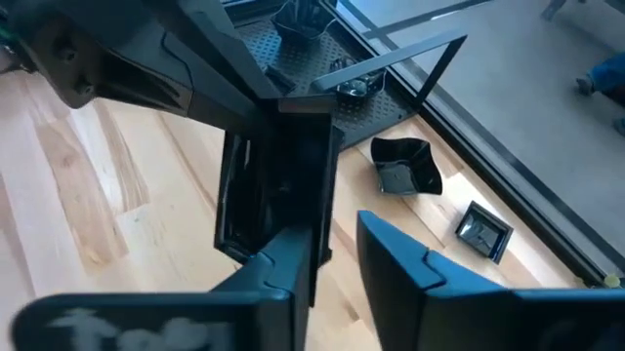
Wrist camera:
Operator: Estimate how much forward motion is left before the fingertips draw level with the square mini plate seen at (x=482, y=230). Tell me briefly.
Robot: The square mini plate: 264mm.
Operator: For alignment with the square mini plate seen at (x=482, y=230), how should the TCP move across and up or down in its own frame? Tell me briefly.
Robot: The gripper should go 213mm to the right and 160mm down.
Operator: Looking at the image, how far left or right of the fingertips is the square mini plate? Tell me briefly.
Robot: From here, 213mm to the right.
